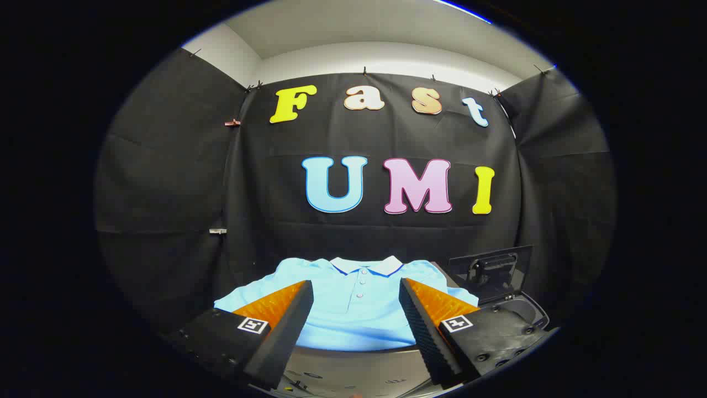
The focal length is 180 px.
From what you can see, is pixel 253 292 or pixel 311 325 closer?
pixel 311 325

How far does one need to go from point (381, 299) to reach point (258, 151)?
978mm

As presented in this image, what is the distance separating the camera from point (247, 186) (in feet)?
2.76

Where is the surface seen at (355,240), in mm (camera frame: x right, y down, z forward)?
(-7, 184, 855)

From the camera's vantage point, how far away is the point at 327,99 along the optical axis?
0.85 m

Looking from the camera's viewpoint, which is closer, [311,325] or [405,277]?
[311,325]

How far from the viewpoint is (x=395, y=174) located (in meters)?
0.86

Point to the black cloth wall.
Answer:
(165, 194)

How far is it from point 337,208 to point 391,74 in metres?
1.05

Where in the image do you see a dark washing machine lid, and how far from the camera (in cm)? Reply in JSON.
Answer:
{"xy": [491, 268], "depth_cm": 39.7}

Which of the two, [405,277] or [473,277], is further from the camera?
[473,277]

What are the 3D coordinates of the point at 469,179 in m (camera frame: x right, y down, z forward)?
(0.613, -0.171, 0.845)

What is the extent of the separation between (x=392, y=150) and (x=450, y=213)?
1.545 feet

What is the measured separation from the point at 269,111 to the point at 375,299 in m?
1.15

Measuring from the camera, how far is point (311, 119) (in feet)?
2.79

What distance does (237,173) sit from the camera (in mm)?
813

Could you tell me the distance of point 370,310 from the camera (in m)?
0.23

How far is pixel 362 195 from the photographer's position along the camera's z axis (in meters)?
0.86

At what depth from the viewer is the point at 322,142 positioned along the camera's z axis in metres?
0.85
